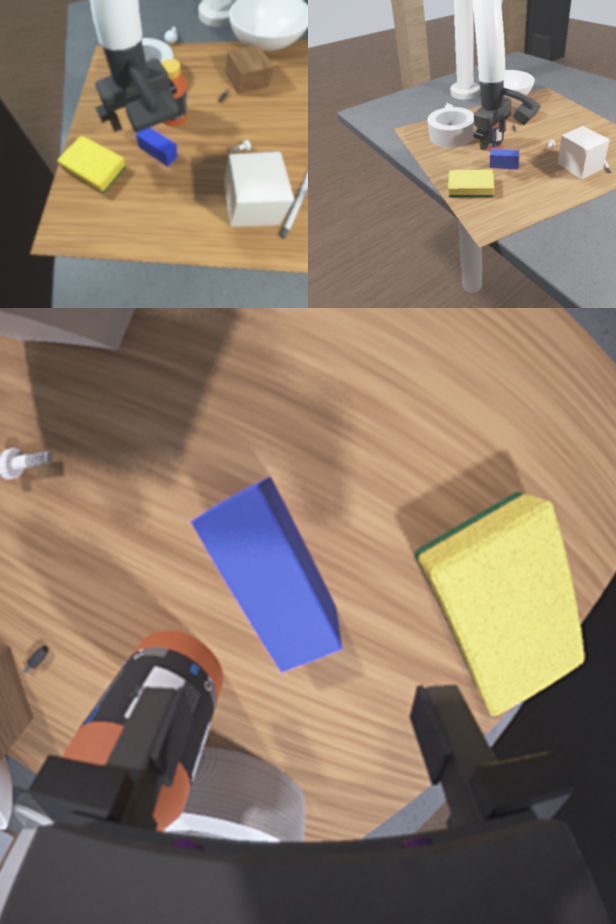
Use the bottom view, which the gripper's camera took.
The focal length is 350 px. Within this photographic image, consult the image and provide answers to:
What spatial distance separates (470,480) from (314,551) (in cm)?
7.1

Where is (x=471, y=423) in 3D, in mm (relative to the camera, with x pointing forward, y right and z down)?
(114, 65, -75)

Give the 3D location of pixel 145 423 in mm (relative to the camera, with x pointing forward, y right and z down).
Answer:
(115, -65, -77)

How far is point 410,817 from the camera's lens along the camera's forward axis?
23.3 cm

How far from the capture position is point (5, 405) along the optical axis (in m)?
0.103

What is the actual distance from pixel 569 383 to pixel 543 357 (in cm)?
1.8

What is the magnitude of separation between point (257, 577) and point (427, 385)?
3.81 inches

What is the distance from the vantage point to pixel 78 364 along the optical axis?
3.93 inches

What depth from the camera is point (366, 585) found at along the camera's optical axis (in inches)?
5.76

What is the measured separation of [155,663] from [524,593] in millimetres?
150

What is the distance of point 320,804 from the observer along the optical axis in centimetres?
21.9

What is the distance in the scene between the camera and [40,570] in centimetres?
14.3

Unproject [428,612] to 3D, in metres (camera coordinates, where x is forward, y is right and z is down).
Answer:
(0.152, 0.054, -0.001)

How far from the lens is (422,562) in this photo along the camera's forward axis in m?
0.128

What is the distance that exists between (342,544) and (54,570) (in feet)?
0.462

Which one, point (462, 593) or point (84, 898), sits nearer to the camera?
point (84, 898)

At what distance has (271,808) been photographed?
173 millimetres

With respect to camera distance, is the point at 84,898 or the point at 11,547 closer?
the point at 84,898

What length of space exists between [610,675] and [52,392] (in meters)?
0.626

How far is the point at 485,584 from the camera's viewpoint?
0.385ft
